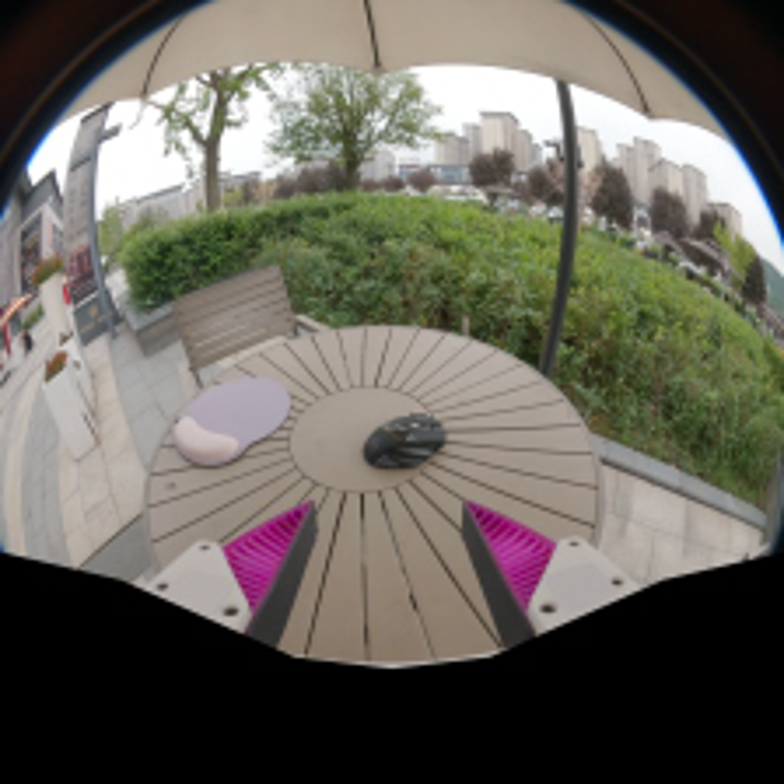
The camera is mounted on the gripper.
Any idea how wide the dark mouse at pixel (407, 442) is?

0.074m.

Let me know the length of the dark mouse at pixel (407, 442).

0.116m.

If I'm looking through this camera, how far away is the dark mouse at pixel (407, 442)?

0.444m.

